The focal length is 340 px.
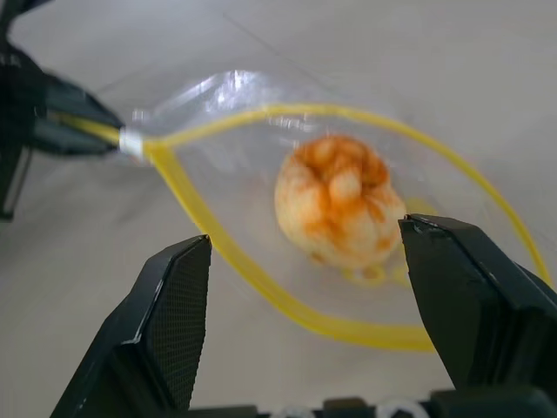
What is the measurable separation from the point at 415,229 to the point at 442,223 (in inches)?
0.42

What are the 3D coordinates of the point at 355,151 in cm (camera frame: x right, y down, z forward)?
(4.5, -3.0, 18.4)

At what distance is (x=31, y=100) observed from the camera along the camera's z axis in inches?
7.14

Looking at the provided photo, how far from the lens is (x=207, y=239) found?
0.101 m

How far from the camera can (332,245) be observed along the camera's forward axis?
0.564ft

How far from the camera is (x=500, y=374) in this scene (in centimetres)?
6.3

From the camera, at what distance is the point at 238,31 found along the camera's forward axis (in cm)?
36.9

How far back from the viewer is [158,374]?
63mm

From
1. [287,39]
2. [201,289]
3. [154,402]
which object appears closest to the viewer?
[154,402]

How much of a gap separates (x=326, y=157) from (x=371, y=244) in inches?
2.03

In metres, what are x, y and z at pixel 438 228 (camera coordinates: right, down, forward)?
(0.038, 0.005, 0.079)

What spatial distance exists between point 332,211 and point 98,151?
147 millimetres

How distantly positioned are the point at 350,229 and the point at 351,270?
0.089 feet

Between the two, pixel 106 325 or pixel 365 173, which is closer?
pixel 106 325

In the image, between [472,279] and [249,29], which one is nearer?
[472,279]

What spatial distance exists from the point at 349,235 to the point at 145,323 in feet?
0.404

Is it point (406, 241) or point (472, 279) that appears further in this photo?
point (406, 241)

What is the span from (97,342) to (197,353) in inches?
1.11

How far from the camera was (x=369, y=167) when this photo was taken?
181 mm

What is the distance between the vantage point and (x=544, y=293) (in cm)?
6.0

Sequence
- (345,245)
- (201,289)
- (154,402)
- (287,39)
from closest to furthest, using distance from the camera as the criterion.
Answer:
(154,402), (201,289), (345,245), (287,39)

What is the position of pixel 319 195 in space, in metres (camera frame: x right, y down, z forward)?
(0.024, -0.006, 0.175)

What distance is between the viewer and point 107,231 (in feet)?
0.762
